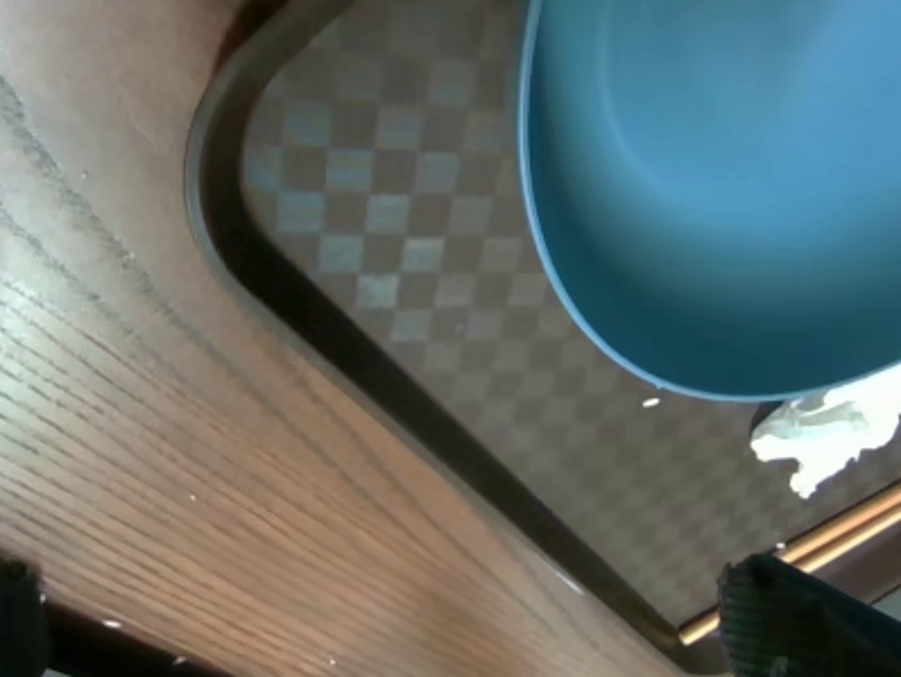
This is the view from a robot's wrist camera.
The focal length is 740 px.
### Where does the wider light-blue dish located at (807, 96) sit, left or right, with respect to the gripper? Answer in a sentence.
To grasp the wider light-blue dish located at (807, 96), the jaws have to slide right.

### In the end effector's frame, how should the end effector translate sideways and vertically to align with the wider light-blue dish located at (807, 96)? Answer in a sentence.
The sideways and vertical offset from the gripper's axis to the wider light-blue dish located at (807, 96) is 129 mm right and 42 mm up.

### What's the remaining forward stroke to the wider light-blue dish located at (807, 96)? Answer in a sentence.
Depth-wise, along the approach, the wider light-blue dish located at (807, 96) lies in front of the fingers by 157 mm.

